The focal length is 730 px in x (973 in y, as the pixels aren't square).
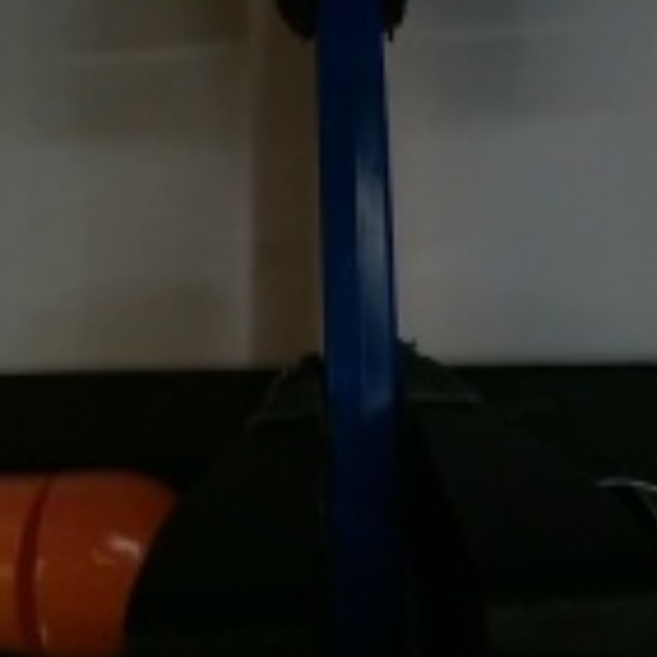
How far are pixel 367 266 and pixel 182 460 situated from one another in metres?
0.093

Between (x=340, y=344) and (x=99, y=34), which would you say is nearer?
(x=340, y=344)

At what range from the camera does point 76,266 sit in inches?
7.90

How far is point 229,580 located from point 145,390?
126 millimetres

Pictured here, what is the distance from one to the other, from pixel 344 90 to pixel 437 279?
0.071m

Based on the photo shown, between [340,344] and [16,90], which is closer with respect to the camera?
[340,344]

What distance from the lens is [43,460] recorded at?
199 mm

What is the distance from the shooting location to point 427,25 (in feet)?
0.637

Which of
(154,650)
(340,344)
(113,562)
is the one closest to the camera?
(154,650)

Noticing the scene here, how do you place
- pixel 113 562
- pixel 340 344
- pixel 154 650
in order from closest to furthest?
pixel 154 650
pixel 340 344
pixel 113 562

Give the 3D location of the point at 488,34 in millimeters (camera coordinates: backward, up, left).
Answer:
(-192, 59, -42)

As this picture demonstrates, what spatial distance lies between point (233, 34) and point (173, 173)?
0.033 meters

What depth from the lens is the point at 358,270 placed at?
0.401 ft

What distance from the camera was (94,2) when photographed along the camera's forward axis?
0.204m

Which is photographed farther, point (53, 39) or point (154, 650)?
point (53, 39)

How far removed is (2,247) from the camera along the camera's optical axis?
0.666 feet

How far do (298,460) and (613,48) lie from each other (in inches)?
5.41

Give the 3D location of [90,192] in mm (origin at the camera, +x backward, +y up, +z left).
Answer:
(-201, 29, 67)

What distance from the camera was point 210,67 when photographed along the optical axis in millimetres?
200

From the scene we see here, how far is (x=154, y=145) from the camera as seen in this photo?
20.0 centimetres

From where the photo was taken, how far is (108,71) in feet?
0.665

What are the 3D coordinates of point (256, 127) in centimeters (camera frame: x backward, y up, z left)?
(-19.8, 4.1, 2.0)
